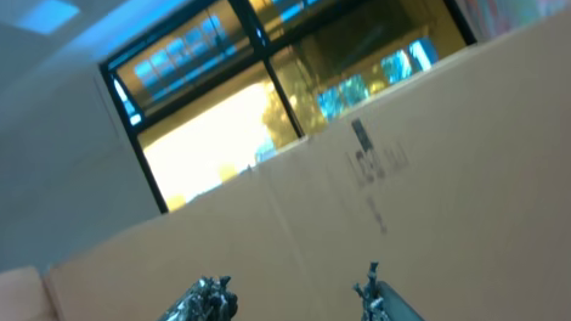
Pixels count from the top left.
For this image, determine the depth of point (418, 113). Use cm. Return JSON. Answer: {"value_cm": 75}
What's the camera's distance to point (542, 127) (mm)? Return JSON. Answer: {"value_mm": 683}
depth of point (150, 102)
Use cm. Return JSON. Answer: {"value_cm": 312}
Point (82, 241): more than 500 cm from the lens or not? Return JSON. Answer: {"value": false}
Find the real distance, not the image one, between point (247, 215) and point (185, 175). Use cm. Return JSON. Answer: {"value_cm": 230}
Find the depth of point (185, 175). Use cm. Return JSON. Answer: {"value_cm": 308}
